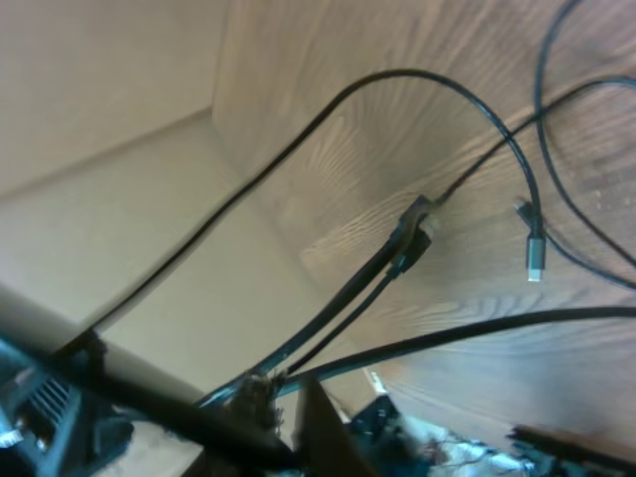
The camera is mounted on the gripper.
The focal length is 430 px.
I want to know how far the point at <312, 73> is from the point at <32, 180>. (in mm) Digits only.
664

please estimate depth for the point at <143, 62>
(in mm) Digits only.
660

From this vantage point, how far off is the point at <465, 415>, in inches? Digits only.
26.8

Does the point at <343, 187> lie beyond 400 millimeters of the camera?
Yes

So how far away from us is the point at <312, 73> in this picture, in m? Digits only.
0.542

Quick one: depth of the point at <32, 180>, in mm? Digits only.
848

